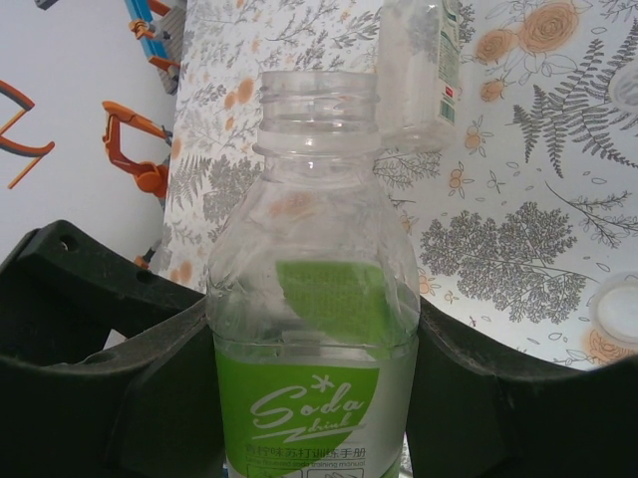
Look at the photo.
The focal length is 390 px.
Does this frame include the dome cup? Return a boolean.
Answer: false
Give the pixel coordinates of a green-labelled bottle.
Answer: (317, 239)
